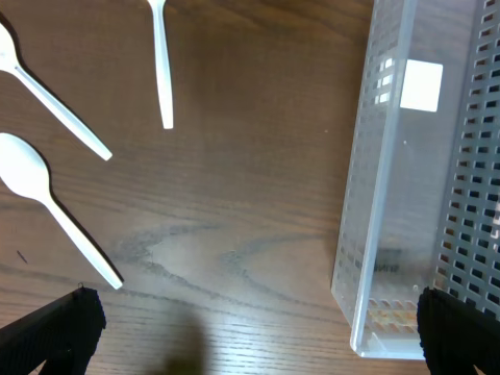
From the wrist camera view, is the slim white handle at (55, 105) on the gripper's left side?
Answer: yes
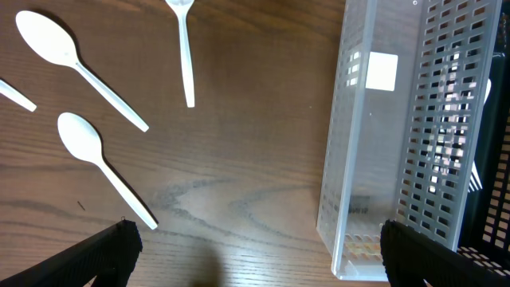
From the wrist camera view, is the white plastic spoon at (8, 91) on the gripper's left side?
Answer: yes
